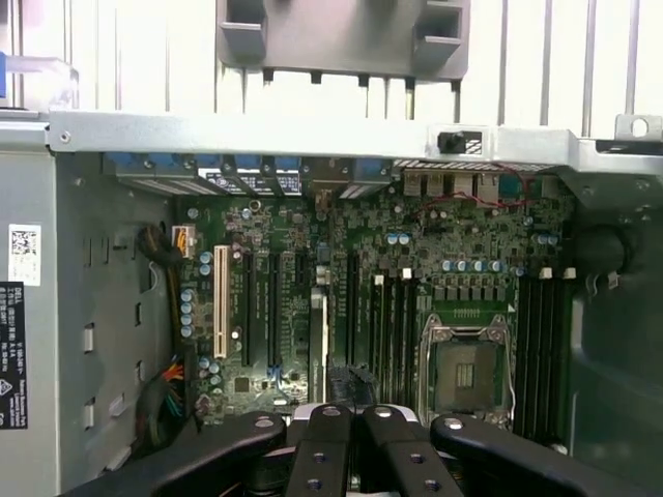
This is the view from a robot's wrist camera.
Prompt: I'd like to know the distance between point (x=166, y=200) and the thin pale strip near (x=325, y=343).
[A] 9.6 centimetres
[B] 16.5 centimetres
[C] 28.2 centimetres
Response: B

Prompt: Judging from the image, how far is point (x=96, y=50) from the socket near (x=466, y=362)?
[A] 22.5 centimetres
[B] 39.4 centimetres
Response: B

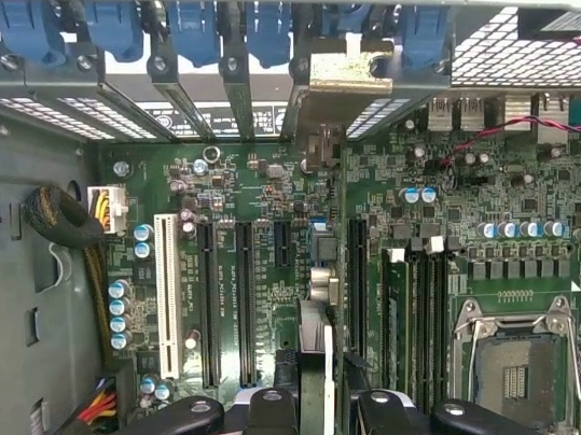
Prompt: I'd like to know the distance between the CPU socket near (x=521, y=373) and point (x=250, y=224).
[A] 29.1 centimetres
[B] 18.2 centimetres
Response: B

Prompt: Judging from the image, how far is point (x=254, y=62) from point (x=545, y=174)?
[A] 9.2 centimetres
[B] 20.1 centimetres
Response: B

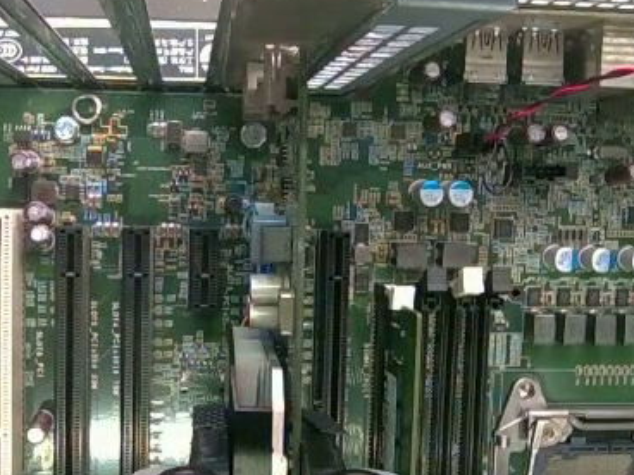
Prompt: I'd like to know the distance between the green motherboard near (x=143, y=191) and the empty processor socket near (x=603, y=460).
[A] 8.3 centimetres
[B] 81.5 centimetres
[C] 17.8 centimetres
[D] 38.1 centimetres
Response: C

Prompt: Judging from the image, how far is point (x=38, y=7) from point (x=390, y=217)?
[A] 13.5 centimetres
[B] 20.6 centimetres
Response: A

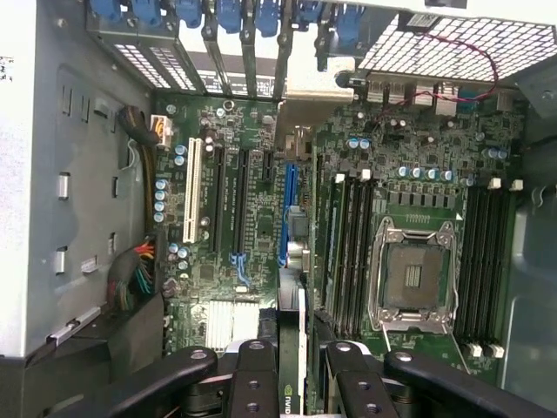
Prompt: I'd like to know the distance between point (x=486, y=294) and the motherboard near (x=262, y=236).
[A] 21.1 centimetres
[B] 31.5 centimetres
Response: A

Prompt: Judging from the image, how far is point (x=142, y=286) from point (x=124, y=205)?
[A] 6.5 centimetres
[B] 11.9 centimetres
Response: A

